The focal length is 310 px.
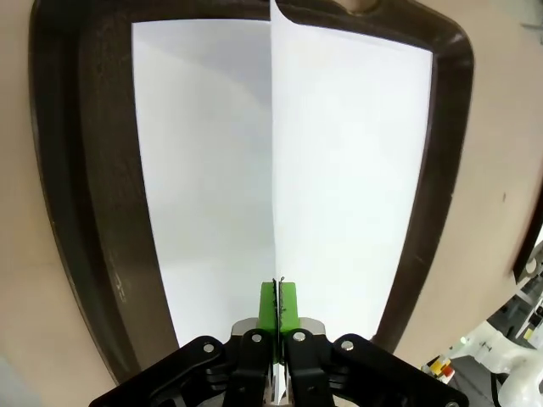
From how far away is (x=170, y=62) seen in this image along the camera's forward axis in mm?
136

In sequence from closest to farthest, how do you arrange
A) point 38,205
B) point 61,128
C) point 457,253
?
point 61,128 → point 38,205 → point 457,253

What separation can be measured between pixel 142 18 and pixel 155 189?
91 millimetres

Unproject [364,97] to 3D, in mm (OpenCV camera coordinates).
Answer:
(63, -71, 186)

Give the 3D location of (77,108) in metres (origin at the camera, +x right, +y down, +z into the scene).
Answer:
(-0.094, -0.049, 0.125)

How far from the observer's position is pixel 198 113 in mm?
152

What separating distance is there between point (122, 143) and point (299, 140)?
0.334 feet

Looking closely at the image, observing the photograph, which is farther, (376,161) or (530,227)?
(530,227)

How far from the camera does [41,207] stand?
0.469 ft

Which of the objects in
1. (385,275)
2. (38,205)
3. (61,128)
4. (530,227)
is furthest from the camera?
(530,227)

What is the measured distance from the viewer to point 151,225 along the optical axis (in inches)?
6.56

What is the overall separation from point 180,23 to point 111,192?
9.5cm

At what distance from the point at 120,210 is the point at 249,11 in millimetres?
128

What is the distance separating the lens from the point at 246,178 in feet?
0.58

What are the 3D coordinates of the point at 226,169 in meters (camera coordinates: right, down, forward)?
(-0.023, -0.021, 0.171)

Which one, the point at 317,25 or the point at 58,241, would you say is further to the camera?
the point at 317,25

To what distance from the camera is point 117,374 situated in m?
0.18

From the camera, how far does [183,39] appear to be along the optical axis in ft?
0.44

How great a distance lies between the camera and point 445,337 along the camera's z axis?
0.47m

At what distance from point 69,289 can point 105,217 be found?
63 mm

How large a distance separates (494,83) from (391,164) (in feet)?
0.60

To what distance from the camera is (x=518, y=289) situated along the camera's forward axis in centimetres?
63.4

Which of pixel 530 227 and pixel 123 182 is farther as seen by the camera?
pixel 530 227
